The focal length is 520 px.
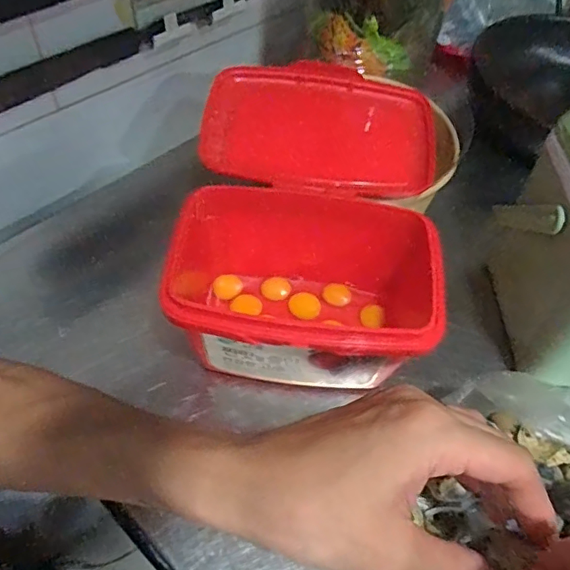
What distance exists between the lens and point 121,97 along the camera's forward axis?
1.481 ft

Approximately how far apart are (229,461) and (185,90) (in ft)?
1.226

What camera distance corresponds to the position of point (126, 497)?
10.25 inches

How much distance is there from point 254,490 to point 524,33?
551 millimetres

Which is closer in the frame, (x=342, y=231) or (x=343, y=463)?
(x=343, y=463)

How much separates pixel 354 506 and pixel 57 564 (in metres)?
0.961

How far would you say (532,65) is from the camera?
22.22 inches

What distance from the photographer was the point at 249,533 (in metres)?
0.218

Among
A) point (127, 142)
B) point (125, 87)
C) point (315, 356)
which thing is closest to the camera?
point (315, 356)

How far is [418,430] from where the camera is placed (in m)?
0.214

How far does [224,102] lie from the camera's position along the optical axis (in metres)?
0.394

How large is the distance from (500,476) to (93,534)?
958 mm

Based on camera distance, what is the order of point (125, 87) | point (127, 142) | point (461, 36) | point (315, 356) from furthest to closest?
point (461, 36)
point (127, 142)
point (125, 87)
point (315, 356)

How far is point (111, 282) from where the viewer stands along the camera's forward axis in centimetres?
51.6

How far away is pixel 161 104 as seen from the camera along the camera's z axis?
486mm

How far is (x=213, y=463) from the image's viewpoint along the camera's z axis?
229 mm

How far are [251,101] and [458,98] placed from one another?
0.895 ft

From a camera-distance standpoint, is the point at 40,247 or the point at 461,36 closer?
the point at 40,247

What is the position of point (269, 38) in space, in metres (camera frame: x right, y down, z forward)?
(-0.015, -0.243, 0.545)

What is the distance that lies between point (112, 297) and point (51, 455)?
0.913 feet

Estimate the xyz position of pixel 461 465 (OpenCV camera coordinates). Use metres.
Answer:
(0.074, 0.077, 0.216)

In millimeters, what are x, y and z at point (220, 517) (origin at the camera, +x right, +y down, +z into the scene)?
(-28, 102, 222)

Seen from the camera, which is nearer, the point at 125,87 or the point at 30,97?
the point at 30,97
